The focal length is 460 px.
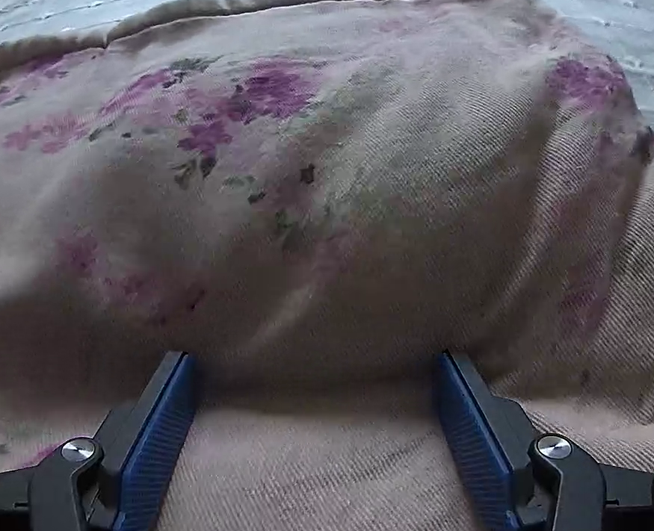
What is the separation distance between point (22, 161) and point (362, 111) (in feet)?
0.382

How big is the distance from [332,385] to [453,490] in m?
0.039

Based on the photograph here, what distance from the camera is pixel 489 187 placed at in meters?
0.113

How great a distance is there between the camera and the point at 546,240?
0.359 ft

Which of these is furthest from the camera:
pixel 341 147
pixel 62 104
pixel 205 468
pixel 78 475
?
pixel 62 104

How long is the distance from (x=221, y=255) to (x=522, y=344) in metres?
0.079

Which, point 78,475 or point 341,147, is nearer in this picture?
point 78,475

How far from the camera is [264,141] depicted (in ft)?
0.406

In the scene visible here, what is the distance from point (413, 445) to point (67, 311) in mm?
93

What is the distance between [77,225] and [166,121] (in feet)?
0.144

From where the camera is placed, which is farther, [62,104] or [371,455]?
[62,104]

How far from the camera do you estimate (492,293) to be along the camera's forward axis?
11.0cm

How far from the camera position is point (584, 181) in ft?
0.365

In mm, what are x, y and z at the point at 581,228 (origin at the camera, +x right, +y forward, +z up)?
(68, 109, 9)

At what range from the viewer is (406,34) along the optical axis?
0.546 feet

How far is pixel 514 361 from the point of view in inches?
4.29

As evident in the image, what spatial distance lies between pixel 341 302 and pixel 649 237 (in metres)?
0.087

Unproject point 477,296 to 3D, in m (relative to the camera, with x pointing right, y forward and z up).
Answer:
(0.037, 0.111, -0.008)

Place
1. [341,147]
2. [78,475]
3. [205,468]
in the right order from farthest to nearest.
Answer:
[341,147] > [205,468] > [78,475]

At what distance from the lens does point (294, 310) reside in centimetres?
10.9

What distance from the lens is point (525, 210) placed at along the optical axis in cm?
11.2

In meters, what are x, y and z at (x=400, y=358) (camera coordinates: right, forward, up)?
(0.018, 0.111, -0.023)

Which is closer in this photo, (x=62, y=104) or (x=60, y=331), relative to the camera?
(x=60, y=331)
